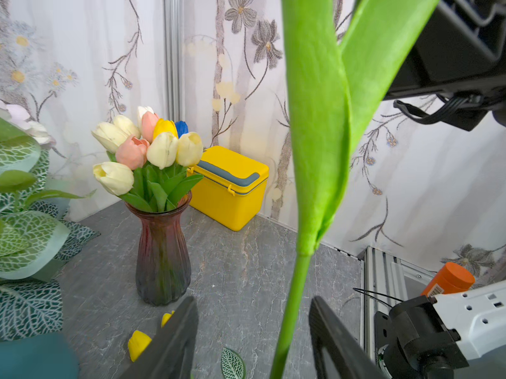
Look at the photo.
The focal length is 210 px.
Weighing the green stem @ column 303, row 261 against the vase @ column 163, row 261, the one closer to the hand is the green stem.
The lateral shift required before the jaws line up with the bloom @ column 113, row 174 is 14 centimeters left.
The axial distance from the jaws to the veined leaf @ column 41, row 229 is 8 centimeters.
